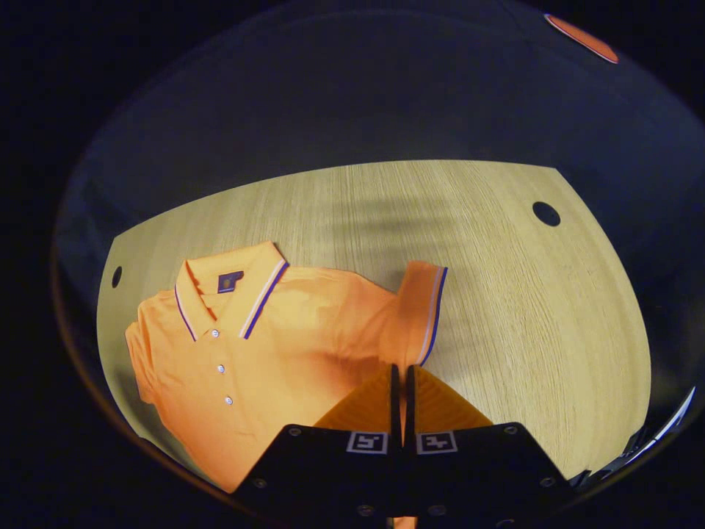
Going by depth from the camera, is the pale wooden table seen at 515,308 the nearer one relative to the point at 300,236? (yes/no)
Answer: Yes.
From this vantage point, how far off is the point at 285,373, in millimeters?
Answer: Roughly 196 millimeters.
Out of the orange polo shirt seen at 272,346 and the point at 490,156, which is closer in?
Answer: The orange polo shirt seen at 272,346.
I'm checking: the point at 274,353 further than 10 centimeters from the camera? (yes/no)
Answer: Yes.
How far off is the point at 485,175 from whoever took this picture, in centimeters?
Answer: Roughly 31.8 centimeters.
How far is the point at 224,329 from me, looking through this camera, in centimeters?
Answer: Roughly 22.9 centimeters.
